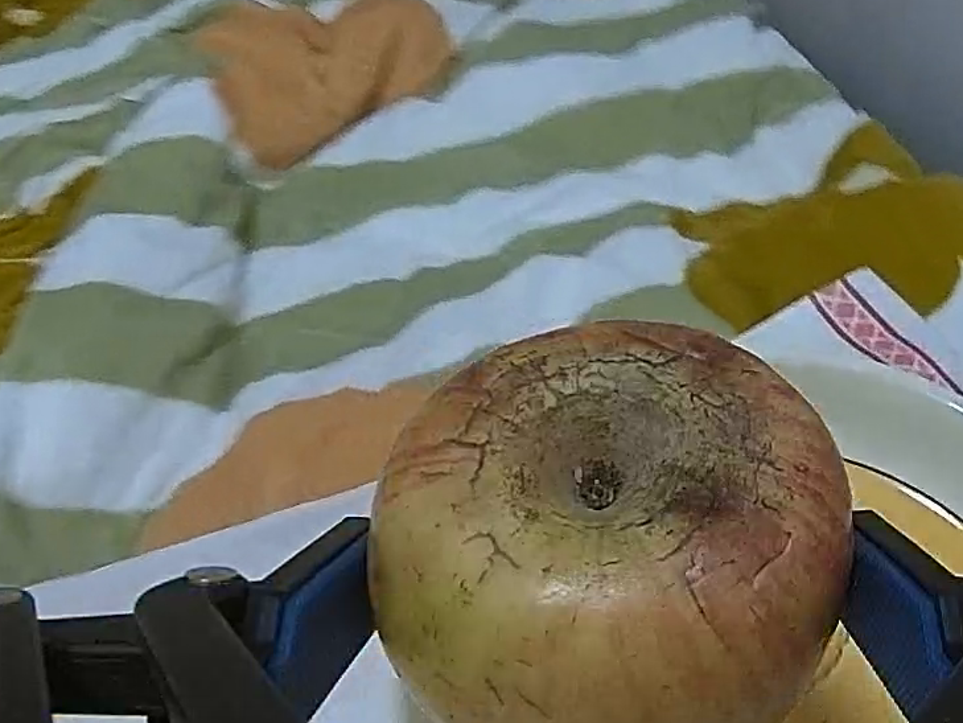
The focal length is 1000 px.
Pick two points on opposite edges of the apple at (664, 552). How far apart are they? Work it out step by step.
Real size: about 6.4 cm
Edge pixels: (369, 576), (854, 538)
Apparent size = sqrt((854 - 369)^2 + (576 - 538)^2) = 486 px
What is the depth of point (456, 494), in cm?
12.4
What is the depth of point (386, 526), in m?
0.127
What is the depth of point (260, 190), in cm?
69.3
